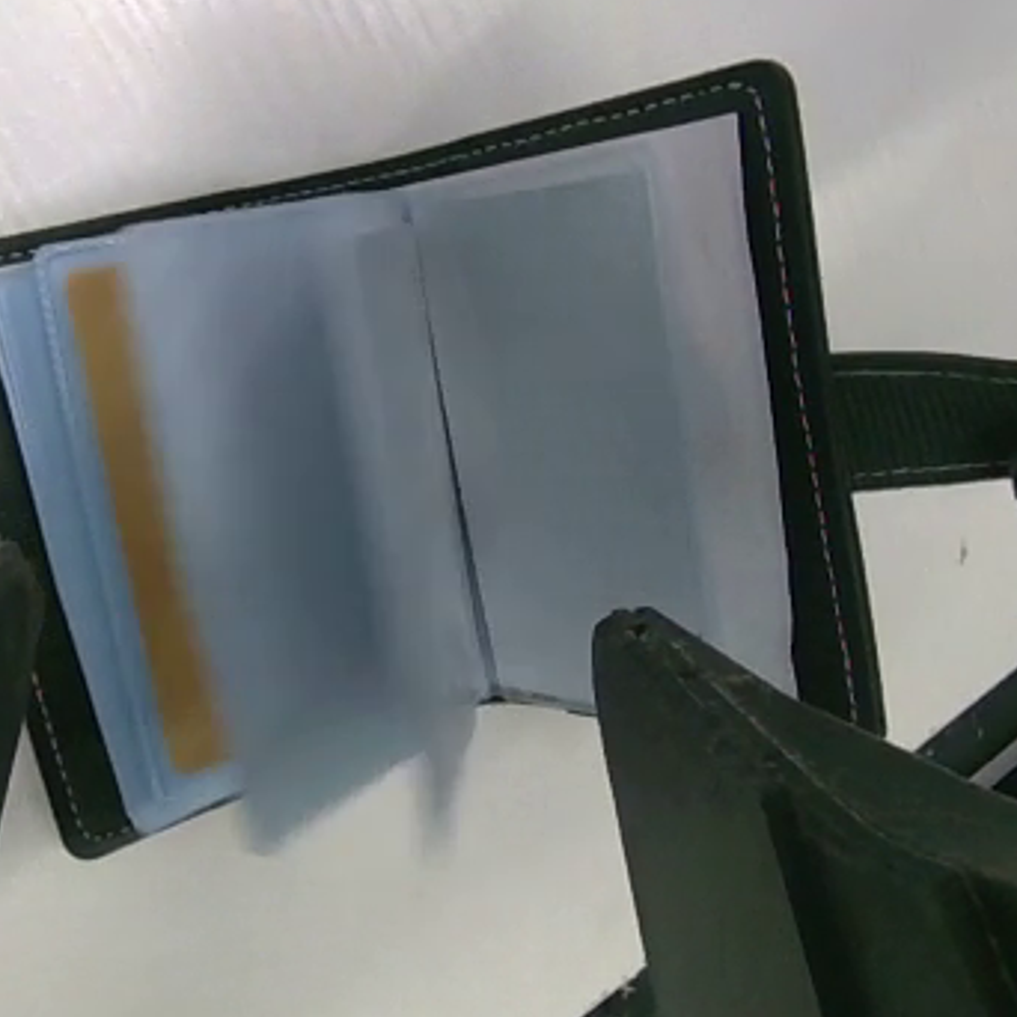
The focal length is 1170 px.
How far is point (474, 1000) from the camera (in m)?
0.24
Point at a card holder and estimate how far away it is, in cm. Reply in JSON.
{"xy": [477, 251], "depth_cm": 18.5}
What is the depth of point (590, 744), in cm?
23.8
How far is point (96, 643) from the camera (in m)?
0.19
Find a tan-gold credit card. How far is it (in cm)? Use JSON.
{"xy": [99, 289], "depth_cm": 18.0}
